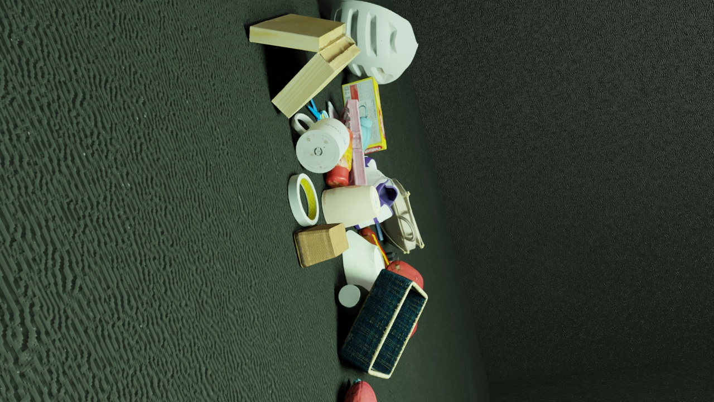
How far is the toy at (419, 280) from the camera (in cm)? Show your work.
Edges: (390, 261), (415, 331)
Actual size: about 17.8 cm
Size in the image = sqrt((415 - 390)^2 + (331 - 261)^2) = 74 px
Focal length: about 510 px
Distance = focal length * actual size / size in the image = 510 * 17.8 / 74 = 122.7 cm
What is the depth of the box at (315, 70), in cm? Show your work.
Edges: (256, 23), (290, 117)
Actual size: about 18.8 cm
Size in the image = sqrt((290 - 256)^2 + (117 - 23)^2) = 100 px
Distance = focal length * actual size / size in the image = 510 * 18.8 / 100 = 95.9 cm
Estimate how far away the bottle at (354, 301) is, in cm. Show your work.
Edges: (361, 286), (346, 313)
Actual size: about 6.2 cm
Size in the image = sqrt((361 - 346)^2 + (313 - 286)^2) = 31 px
Distance = focal length * actual size / size in the image = 510 * 6.2 / 31 = 102.0 cm
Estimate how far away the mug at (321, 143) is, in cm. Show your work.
Edges: (321, 119), (321, 173)
Actual size: about 10.4 cm
Size in the image = 173 - 119 = 54 px
Distance = focal length * actual size / size in the image = 510 * 10.4 / 54 = 98.2 cm
